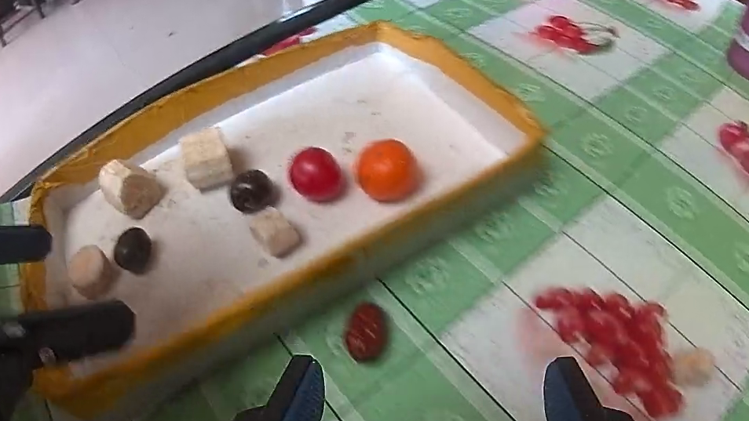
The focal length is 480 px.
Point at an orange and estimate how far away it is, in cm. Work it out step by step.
Pixel: (386, 168)
Endpoints: (358, 183), (414, 159)
Apparent size = √((414 − 358)² + (183 − 159)²) = 61 px
True size ≈ 3.4 cm
Distance = focal length × true size ÷ apparent size = 480 × 3.4 ÷ 61 = 26.8 cm
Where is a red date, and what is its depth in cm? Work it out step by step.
Pixel: (369, 328)
Endpoints: (365, 303), (365, 361)
Apparent size = 361 − 303 = 58 px
True size ≈ 2.8 cm
Distance = focal length × true size ÷ apparent size = 480 × 2.8 ÷ 58 = 23.2 cm
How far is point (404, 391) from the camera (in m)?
0.216
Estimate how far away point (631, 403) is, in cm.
20.6
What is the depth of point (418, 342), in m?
0.229
